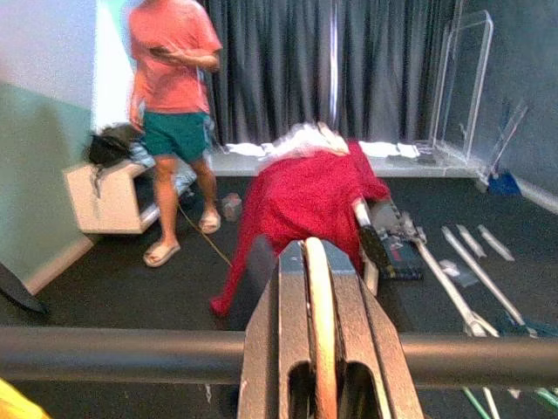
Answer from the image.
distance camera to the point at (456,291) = 1.48 m
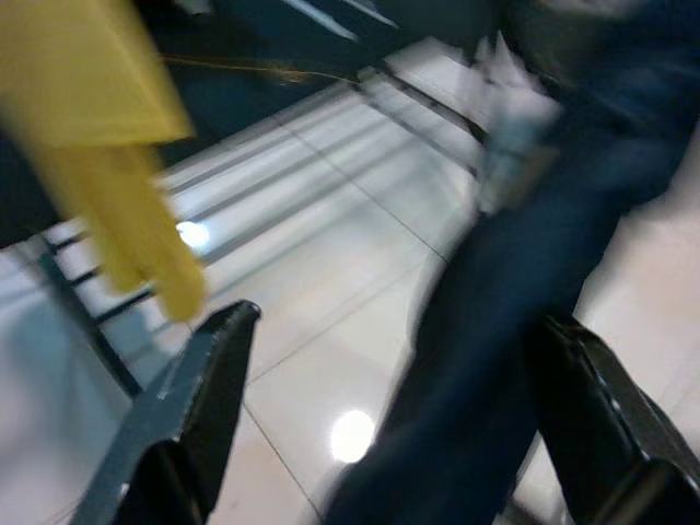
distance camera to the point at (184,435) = 0.07 m
